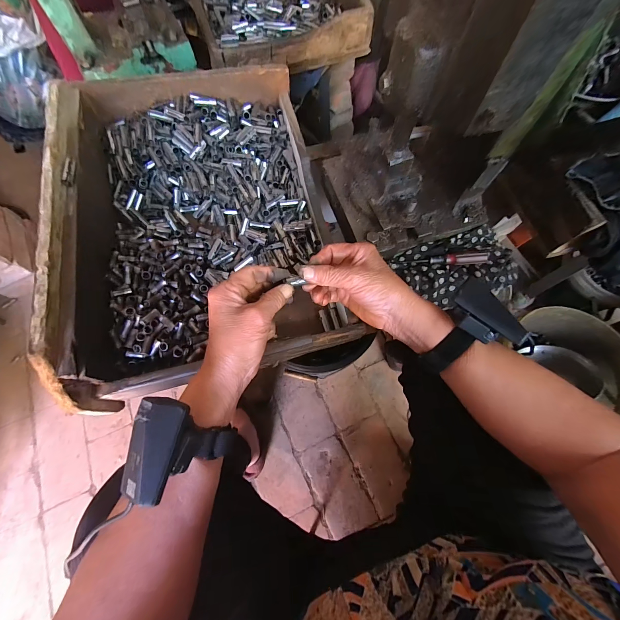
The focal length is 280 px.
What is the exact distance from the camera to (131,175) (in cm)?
46.9

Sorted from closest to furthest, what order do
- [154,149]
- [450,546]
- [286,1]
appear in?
[450,546], [154,149], [286,1]

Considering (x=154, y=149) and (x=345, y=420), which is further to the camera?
(x=345, y=420)

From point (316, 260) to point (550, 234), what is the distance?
405mm

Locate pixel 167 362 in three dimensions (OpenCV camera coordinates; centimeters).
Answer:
(-18.4, 6.8, 36.7)

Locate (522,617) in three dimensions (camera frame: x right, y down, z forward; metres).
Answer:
(0.149, 0.215, 0.199)

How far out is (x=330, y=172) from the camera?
493mm

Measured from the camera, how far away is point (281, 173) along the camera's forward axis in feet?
1.64

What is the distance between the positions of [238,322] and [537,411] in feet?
0.90

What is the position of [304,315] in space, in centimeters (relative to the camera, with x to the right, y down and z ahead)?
(-0.8, 0.8, 43.9)

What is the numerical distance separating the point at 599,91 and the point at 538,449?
1.899 ft

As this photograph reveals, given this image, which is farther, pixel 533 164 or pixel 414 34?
pixel 533 164

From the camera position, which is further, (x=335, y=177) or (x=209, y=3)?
(x=209, y=3)

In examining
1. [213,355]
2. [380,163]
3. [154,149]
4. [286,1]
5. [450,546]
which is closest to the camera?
[213,355]

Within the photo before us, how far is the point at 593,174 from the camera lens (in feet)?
1.33

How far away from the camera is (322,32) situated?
0.54m

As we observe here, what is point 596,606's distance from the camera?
197 millimetres

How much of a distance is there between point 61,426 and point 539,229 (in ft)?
3.72

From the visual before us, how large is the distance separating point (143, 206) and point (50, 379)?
1.018ft

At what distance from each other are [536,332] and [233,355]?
2.487 ft

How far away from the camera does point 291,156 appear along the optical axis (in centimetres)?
50.4

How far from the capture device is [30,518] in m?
0.66

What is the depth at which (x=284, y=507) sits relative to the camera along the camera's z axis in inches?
26.25
